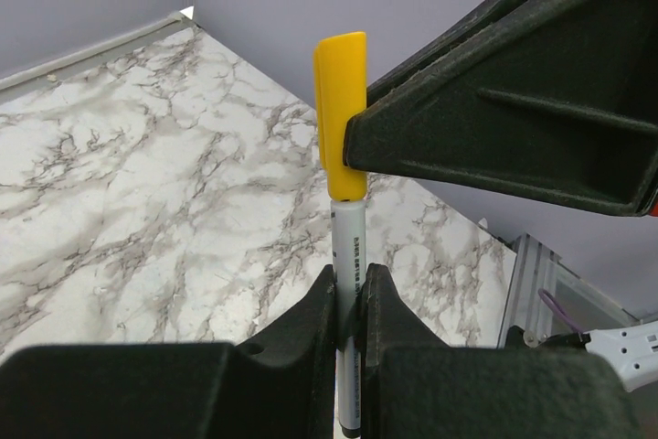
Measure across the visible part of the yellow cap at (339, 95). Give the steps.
Physical span ~ 4.0 cm
Opposite edges: (339, 36), (340, 200)
Apparent span = sqrt((340 - 339)**2 + (200 - 36)**2) = 164 px
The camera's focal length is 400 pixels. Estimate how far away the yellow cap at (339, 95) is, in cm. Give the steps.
Distance from the camera = focal length * physical span / apparent span = 400 * 4.0 / 164 = 9.8 cm
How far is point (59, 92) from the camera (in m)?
0.504
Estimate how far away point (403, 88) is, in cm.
9.7
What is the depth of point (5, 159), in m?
0.432
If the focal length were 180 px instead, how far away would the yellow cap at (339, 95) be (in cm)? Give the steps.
Distance from the camera = focal length * physical span / apparent span = 180 * 4.0 / 164 = 4.4 cm
